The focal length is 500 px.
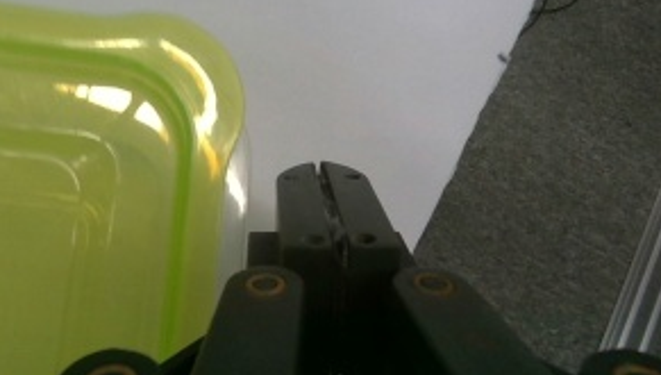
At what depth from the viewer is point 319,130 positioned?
0.165m

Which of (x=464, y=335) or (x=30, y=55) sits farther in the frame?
(x=30, y=55)

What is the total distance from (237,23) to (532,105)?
34.84 inches

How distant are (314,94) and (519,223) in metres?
0.820

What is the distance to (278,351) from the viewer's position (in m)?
0.058

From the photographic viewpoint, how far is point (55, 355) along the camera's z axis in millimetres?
126

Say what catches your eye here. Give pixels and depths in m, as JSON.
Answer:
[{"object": "green container", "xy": [1, 221], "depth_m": 0.127}]

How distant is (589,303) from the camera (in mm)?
938

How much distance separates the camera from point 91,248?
0.443ft

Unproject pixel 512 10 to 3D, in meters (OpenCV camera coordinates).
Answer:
(0.068, -0.067, 0.193)

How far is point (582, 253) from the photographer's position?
94.4cm

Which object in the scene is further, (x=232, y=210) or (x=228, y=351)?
(x=232, y=210)

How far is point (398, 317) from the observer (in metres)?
0.072

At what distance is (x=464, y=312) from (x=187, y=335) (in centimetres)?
9.1

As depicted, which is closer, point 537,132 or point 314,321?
point 314,321

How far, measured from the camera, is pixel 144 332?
135 mm

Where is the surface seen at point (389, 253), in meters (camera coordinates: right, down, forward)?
(0.009, 0.010, 0.080)
